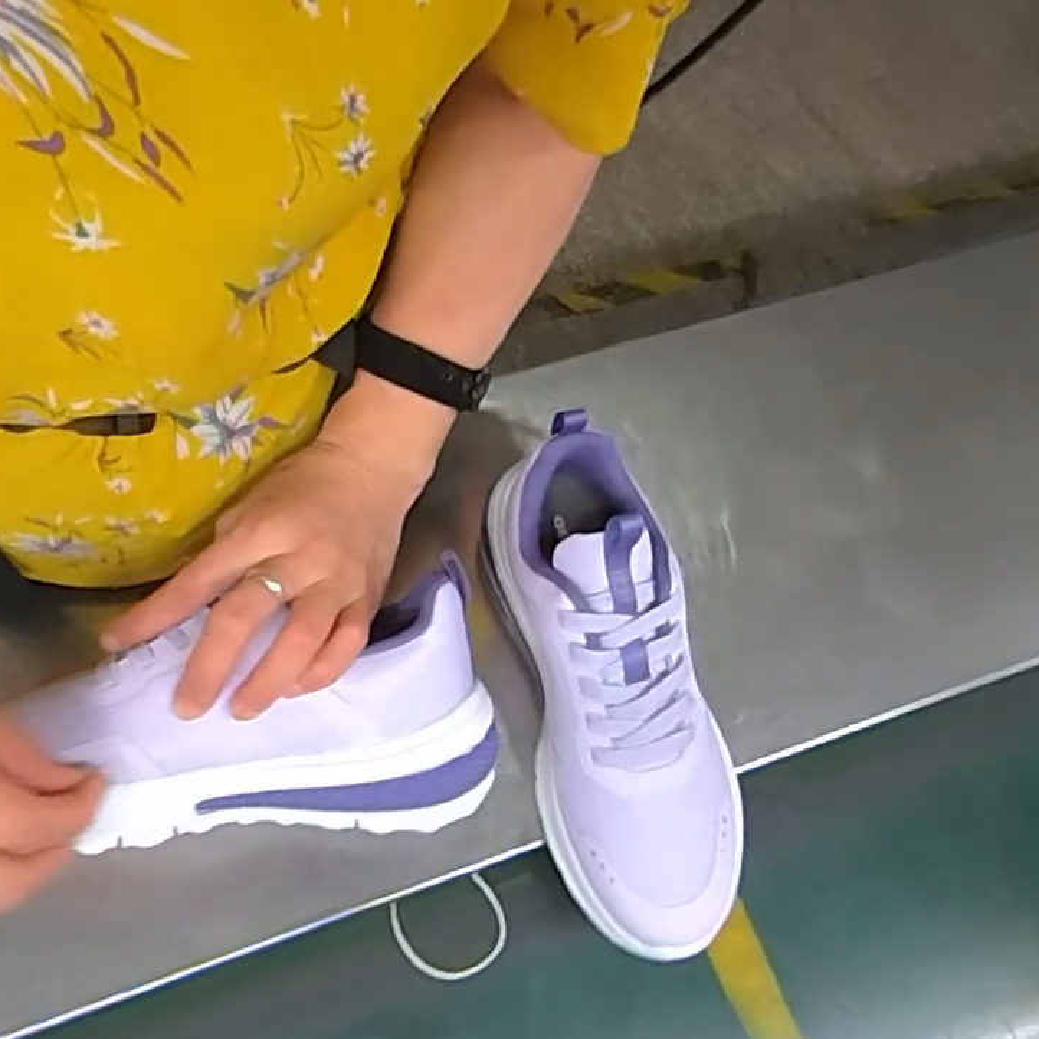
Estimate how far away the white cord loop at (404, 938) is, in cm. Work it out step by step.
Edges: (399, 951), (505, 912)
Physical size across the line of sight ~ 5.6 cm
Apparent size = sqrt((505 - 399)**2 + (951 - 912)**2) = 113 px
Focal length ~ 900 px
Depth = focal length * physical size / apparent size = 900 * 5.6 / 113 = 44.6 cm
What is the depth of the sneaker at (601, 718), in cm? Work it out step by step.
Edges: (556, 414), (701, 951)
Physical size across the line of sight ~ 25.5 cm
Apparent size = sqrt((701 - 556)**2 + (951 - 414)**2) = 556 px
Depth = focal length * physical size / apparent size = 900 * 25.5 / 556 = 41.3 cm
